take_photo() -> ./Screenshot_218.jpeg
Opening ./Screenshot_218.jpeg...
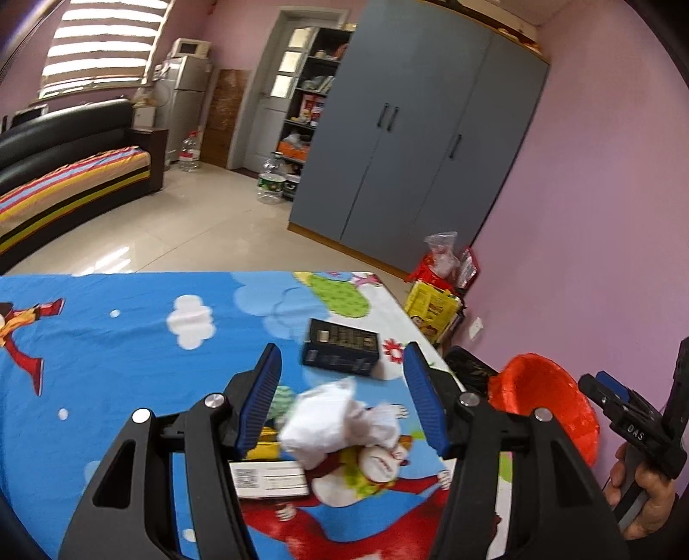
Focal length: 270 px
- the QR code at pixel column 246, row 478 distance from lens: 15 centimetres
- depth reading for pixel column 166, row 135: 150 centimetres
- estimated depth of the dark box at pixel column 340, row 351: 28 centimetres
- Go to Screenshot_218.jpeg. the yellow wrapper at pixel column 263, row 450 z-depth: 17 centimetres
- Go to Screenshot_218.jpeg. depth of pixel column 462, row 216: 151 centimetres
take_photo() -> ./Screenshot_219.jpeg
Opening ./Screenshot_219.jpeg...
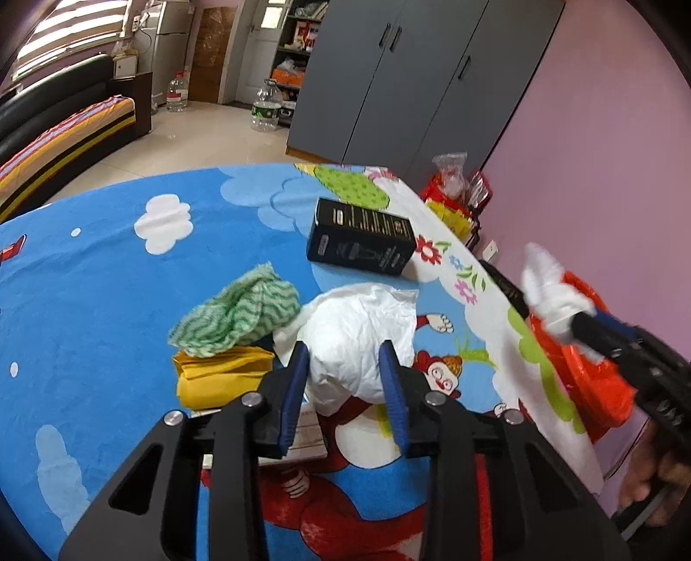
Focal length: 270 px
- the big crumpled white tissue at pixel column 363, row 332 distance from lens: 12 centimetres
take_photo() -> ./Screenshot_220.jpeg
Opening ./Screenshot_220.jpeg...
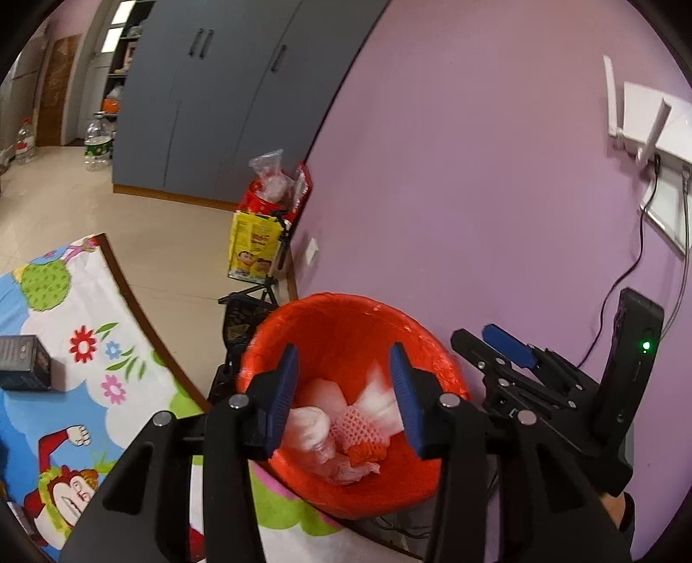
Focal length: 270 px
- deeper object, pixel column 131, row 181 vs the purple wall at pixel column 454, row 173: pixel column 131, row 181
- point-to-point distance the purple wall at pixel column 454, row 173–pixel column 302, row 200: 94 centimetres
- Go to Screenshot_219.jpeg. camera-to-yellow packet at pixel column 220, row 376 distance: 11 centimetres
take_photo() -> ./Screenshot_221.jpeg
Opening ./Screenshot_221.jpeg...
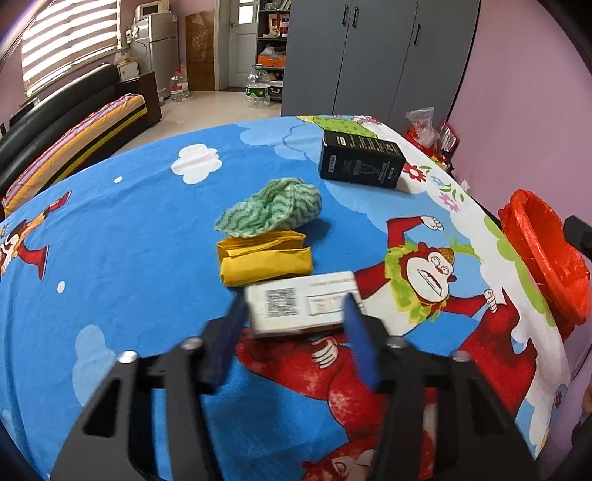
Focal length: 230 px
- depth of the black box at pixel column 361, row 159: 20 centimetres
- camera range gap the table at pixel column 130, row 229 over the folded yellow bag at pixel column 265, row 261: 4 centimetres
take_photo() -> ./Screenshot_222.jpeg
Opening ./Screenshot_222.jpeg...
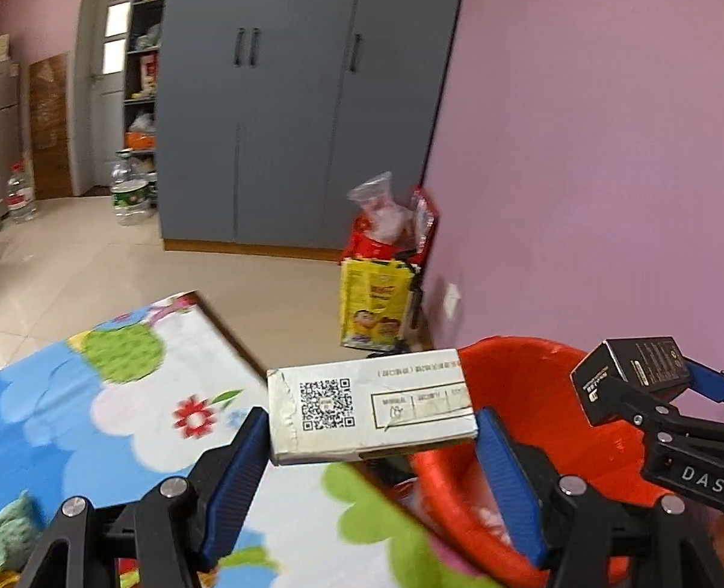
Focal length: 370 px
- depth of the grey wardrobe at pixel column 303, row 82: 130 centimetres
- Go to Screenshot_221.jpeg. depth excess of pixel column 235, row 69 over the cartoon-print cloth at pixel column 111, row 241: 214 centimetres
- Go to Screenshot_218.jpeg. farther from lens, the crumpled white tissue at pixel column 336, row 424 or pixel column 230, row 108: pixel column 230, row 108
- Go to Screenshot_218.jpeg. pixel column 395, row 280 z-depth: 177 centimetres
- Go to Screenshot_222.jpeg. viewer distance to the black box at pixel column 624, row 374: 16 centimetres
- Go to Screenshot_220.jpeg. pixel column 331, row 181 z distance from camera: 100 centimetres
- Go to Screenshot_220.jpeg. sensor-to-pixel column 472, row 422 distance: 7 centimetres
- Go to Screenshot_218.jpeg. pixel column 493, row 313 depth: 99 centimetres
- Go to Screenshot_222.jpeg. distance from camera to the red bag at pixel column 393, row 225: 150 centimetres
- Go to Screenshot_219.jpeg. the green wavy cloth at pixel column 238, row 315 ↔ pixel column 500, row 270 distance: 102 centimetres
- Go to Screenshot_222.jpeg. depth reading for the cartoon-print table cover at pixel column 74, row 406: 25 centimetres
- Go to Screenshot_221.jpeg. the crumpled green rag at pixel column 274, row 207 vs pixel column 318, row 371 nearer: pixel column 318, row 371
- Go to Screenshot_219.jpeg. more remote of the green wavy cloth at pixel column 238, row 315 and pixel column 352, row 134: pixel column 352, row 134
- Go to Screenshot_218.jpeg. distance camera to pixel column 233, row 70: 207 centimetres
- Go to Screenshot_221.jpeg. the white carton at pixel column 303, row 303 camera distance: 12 centimetres
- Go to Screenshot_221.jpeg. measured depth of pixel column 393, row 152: 20 centimetres
